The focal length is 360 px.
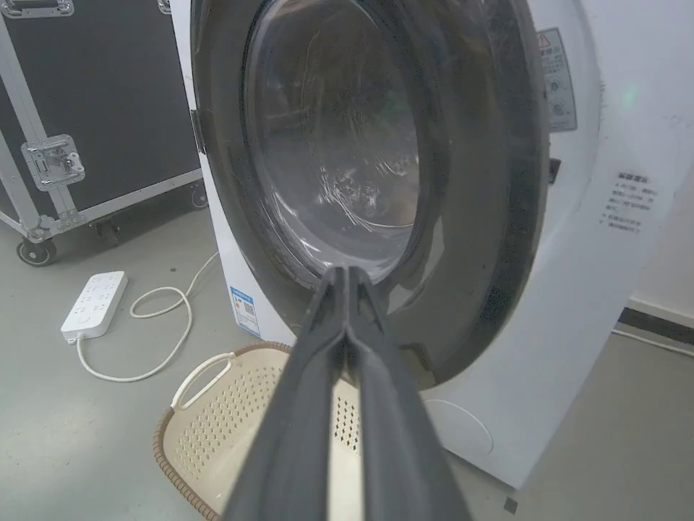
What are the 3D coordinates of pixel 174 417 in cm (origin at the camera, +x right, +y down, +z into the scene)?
(-24.0, 21.9, 48.2)

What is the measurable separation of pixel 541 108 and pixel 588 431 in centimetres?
66.8

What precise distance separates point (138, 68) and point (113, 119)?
6.59 inches

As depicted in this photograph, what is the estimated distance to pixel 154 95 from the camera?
3.468 feet

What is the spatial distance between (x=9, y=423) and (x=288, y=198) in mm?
679

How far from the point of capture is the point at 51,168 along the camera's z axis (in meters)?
0.89

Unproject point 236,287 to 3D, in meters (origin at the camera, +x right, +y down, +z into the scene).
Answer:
(-0.226, 0.055, 0.715)

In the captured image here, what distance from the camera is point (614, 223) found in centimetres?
29.0

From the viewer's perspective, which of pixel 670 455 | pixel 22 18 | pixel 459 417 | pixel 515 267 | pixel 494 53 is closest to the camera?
pixel 494 53

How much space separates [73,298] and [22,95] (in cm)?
51.8

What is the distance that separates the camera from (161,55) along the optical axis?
3.385 feet

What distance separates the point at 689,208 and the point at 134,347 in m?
1.19

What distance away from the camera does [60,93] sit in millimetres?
850

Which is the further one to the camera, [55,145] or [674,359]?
[55,145]

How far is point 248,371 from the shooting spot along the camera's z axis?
590mm

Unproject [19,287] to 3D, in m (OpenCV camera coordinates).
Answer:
(-0.948, 0.079, 0.970)

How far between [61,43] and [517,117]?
3.666 ft

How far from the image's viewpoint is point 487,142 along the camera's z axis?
0.607ft

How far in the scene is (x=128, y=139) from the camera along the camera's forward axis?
40.83 inches

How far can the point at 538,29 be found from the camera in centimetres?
27.5

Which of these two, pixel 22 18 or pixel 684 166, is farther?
pixel 22 18

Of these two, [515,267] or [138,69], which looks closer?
[515,267]

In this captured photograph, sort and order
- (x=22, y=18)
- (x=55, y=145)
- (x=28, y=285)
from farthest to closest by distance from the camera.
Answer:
(x=28, y=285)
(x=55, y=145)
(x=22, y=18)
